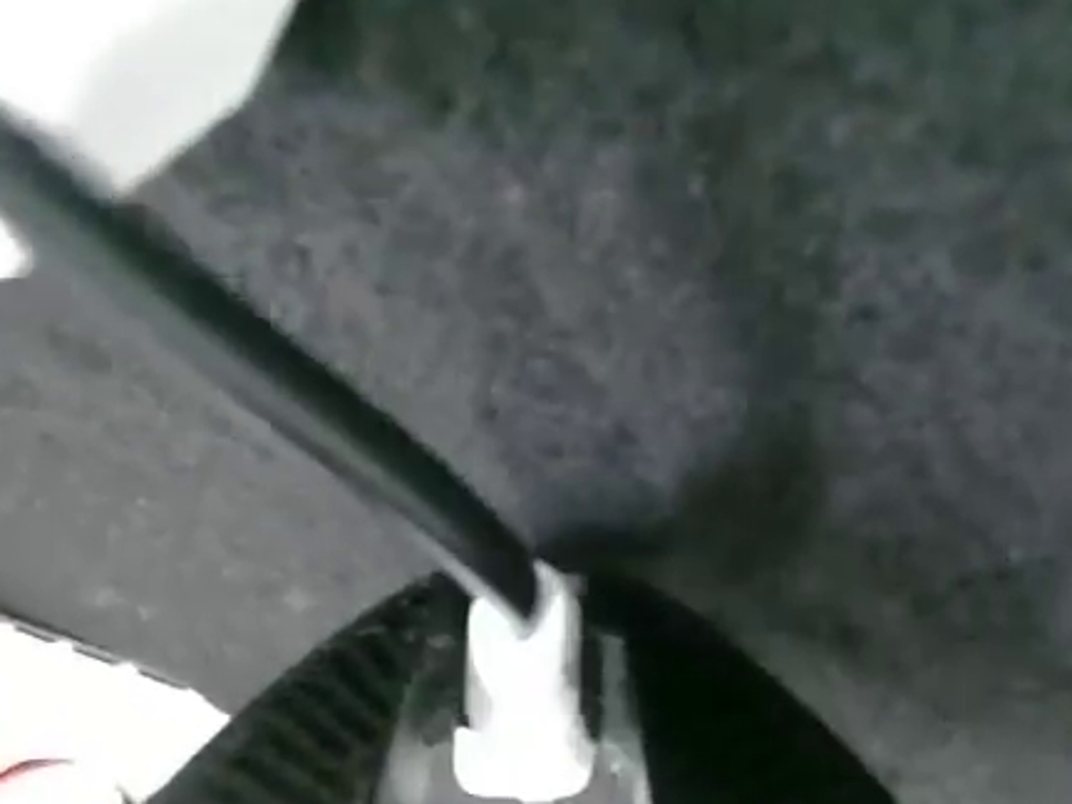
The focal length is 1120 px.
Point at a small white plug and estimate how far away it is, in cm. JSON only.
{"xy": [524, 718], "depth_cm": 11.9}
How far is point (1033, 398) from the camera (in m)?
0.083
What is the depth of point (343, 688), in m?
0.110
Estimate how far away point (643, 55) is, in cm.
7.4
